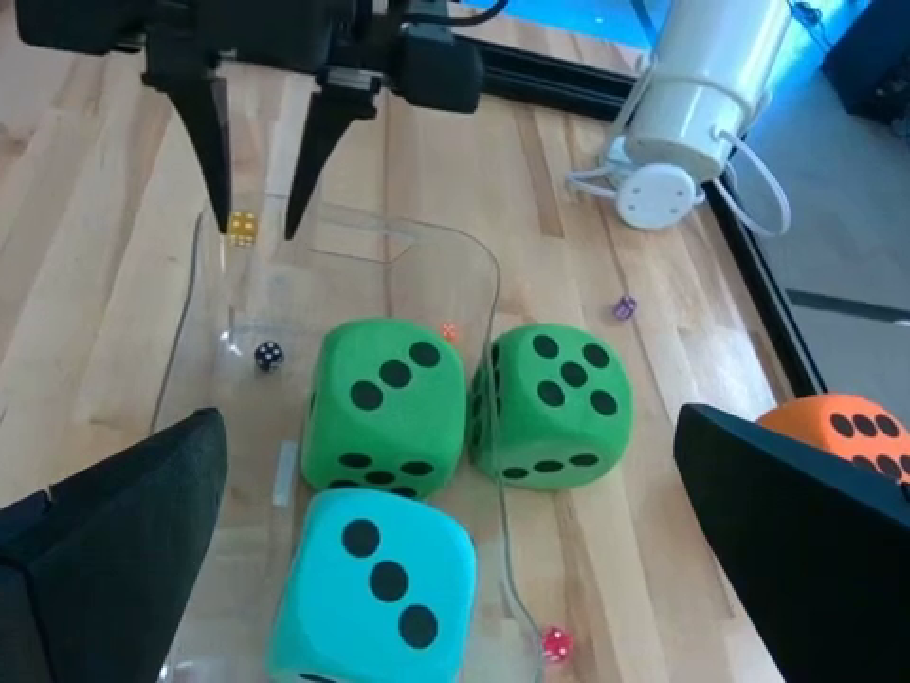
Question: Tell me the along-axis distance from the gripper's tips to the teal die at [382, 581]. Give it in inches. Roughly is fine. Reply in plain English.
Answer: 4 inches along the approach axis.

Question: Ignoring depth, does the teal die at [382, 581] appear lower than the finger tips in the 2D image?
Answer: Yes.

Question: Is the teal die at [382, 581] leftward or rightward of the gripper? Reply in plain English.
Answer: left

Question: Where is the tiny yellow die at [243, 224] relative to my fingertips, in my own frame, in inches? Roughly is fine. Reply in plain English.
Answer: Approximately 4 inches left, 0 inches up and 8 inches forward.

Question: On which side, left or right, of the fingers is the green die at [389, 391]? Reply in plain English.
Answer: Left, as far as I can tell.

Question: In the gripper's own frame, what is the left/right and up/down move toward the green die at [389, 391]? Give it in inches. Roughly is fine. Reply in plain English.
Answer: To center the green die at [389, 391] on the tool axis, the gripper moves 1 inch left and 3 inches down.

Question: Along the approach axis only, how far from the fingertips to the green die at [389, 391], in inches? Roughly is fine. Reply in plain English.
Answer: The green die at [389, 391]: 8 inches.

